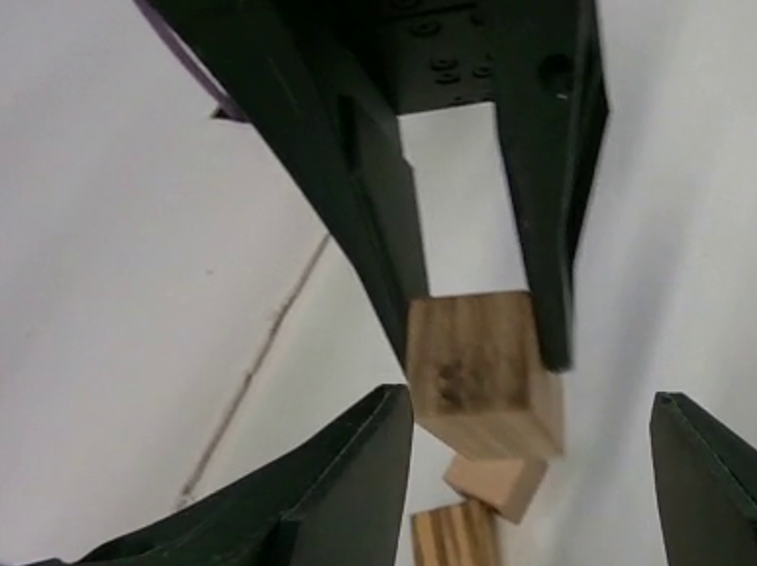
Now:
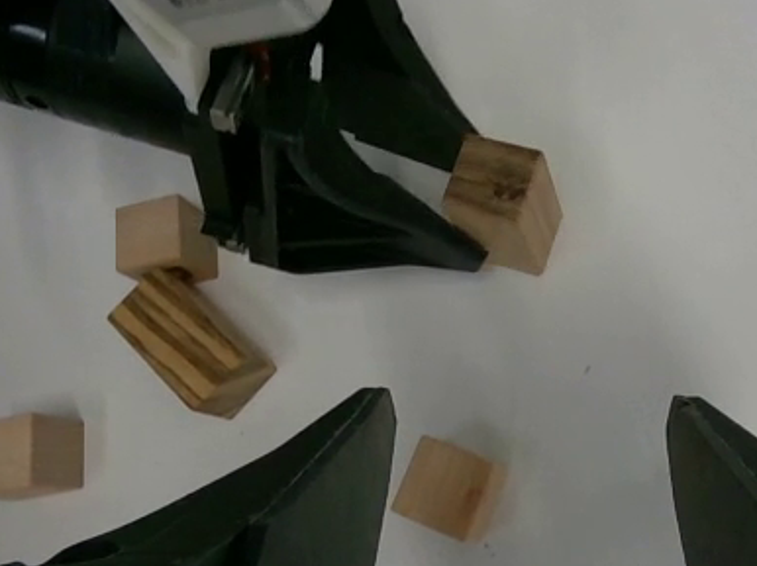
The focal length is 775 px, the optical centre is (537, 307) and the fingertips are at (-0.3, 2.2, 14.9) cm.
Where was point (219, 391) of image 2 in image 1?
out of view
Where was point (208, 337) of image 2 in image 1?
out of view
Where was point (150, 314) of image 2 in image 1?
[445, 541]
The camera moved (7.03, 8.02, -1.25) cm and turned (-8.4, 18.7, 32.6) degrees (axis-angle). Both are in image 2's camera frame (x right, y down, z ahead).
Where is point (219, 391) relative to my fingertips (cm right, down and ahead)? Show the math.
Match in image 1: out of view, so can't triangulate
Estimated depth ≈ 30.1 cm
Right of the camera ≈ -12.5 cm
Down from the camera ≈ 3.3 cm
Offset = (right, down, depth) − fingertips = (-12.5, 3.3, 30.1) − (-0.3, 2.2, 14.9) = (-12.2, 1.1, 15.2) cm
Would the fingertips close on that exact spot? no
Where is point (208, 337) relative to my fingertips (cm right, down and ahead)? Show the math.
Match in image 1: out of view, so can't triangulate
Estimated depth ≈ 30.4 cm
Right of the camera = (x − centre x) × depth ÷ focal length = (208 − 537) × 30.4 ÷ 775 = -12.9 cm
Down from the camera = (y − centre y) × depth ÷ focal length = (337 − 307) × 30.4 ÷ 775 = 1.2 cm
Offset = (right, down, depth) − fingertips = (-12.9, 1.2, 30.4) − (-0.3, 2.2, 14.9) = (-12.6, -1.0, 15.5) cm
Would the fingertips close on that exact spot? no
